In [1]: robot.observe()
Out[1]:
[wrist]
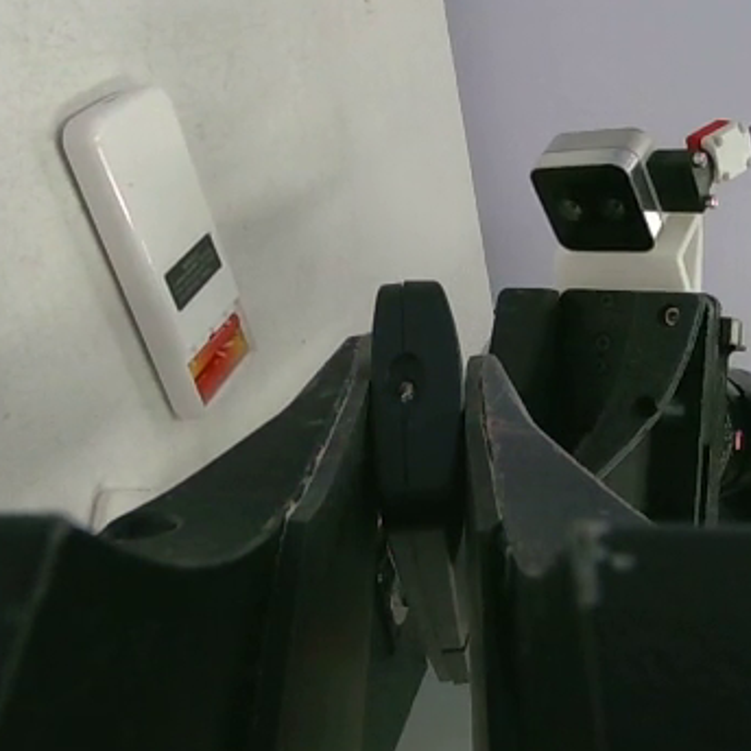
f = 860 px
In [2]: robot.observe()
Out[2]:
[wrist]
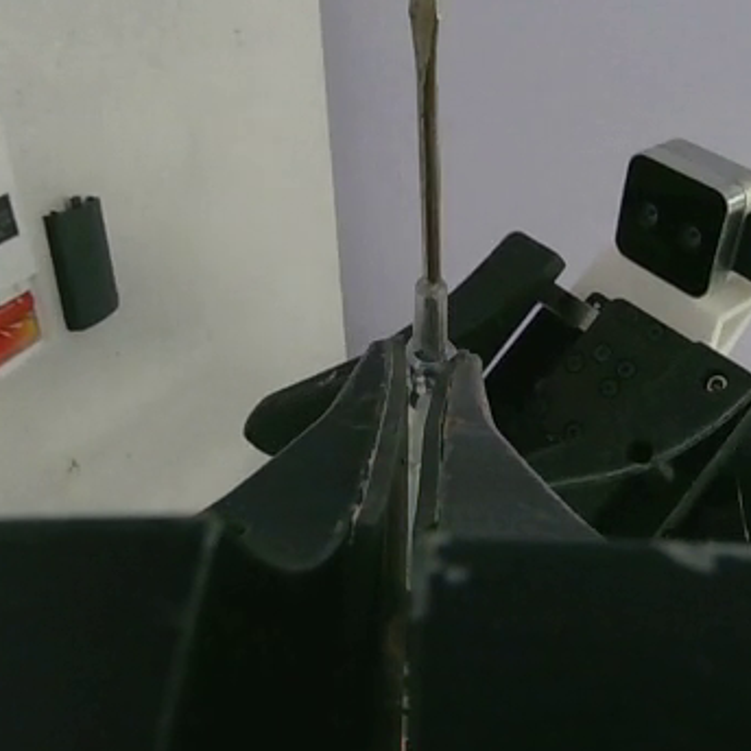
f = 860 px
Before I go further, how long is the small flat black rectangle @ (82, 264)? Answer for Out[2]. 2.3 in.
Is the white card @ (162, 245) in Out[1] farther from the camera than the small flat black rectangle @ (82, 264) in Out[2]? No.
